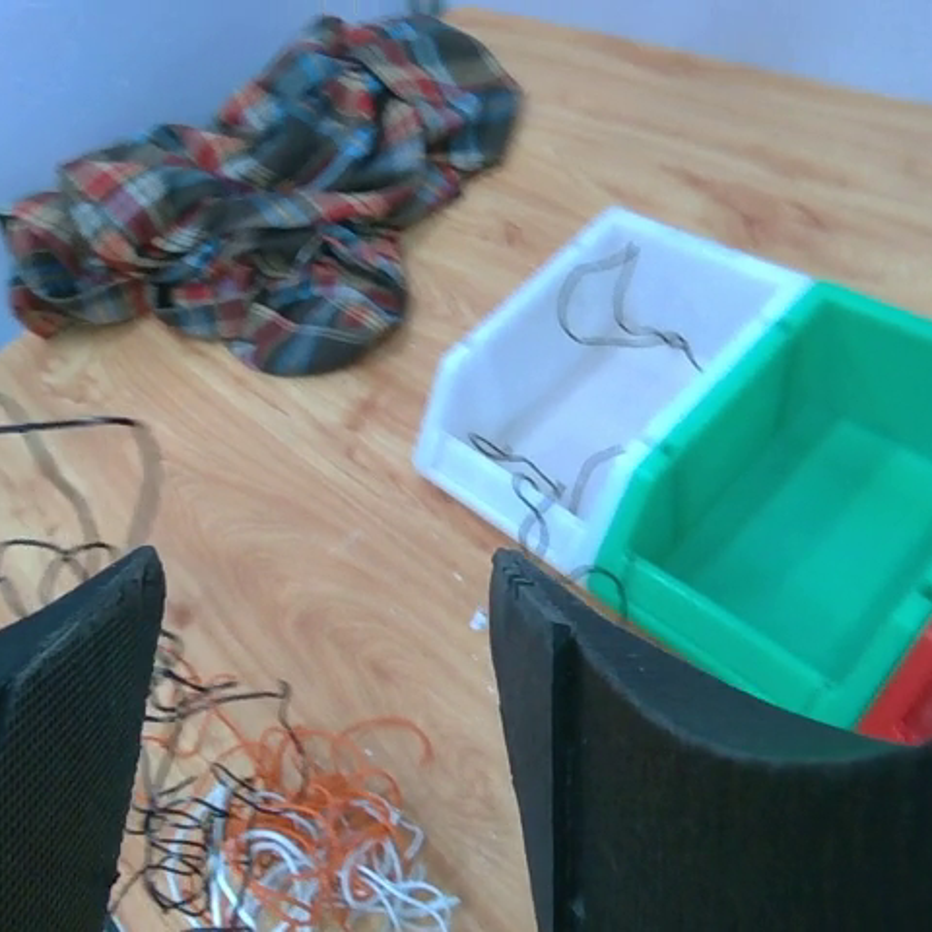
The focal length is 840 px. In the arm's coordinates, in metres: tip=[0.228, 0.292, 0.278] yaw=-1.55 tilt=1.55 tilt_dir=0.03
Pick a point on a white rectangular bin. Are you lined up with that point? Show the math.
White rectangular bin: at (554, 406)
Where the gripper would land, going straight down: (517, 895)
Error right in the image ~ 0.052 m
Error up in the image ~ 0.259 m
Image right, in the arm's axes = (cos(yaw), sin(yaw)) = (cos(-1.55), sin(-1.55)) = (0.021, -1.000)
Image up, in the arm's axes = (-sin(yaw), cos(yaw)) = (1.000, 0.021)
Move = error right * image right + error up * image up = 0.052 * (0.021, -1.000) + 0.259 * (1.000, 0.021) = (0.260, -0.047) m
New position = tip + move = (0.228, 0.292) + (0.260, -0.047) = (0.488, 0.245) m
Length of the move = sqrt(0.260**2 + (-0.047)**2) = 0.264 m
Lined up (within 0.02 m)? 0.264 >= 0.02, so no
